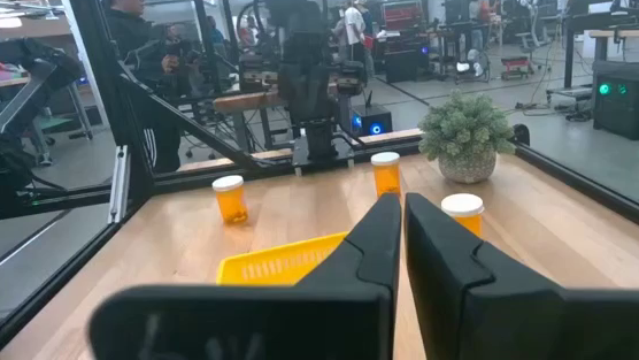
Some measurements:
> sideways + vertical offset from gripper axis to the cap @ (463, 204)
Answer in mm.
To center the cap @ (463, 204) on the tool axis, the gripper moves 99 mm right and 140 mm down.
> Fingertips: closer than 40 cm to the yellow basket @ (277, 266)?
Yes
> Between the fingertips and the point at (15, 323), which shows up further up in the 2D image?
In the 2D image, the fingertips appear further up.
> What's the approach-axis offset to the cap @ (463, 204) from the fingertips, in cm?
Close to 26.0 cm.
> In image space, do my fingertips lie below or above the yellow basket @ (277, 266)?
In the camera image, the fingertips are above the yellow basket @ (277, 266).
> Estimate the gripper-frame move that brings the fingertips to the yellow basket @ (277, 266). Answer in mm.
It's 98 mm left, 189 mm down and 216 mm forward.
